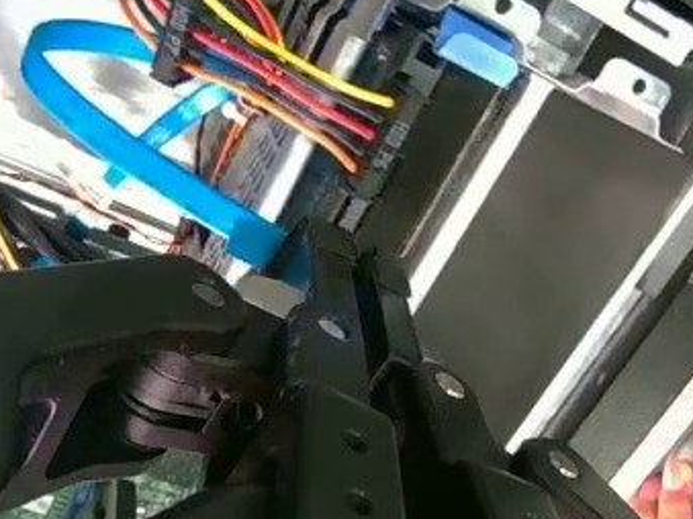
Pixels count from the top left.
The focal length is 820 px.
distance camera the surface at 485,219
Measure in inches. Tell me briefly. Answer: The z-distance from the camera to the surface at 485,219 is 12.1 inches.
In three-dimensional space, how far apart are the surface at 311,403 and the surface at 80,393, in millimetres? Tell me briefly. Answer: The surface at 311,403 and the surface at 80,393 are 28 millimetres apart.
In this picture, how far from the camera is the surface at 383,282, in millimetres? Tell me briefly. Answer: The range from the camera to the surface at 383,282 is 150 millimetres.
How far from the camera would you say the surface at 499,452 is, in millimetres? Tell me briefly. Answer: The surface at 499,452 appears at a camera distance of 115 millimetres.
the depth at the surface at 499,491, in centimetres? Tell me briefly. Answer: The surface at 499,491 appears at a camera distance of 9.5 centimetres.
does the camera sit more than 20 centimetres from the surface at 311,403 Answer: No
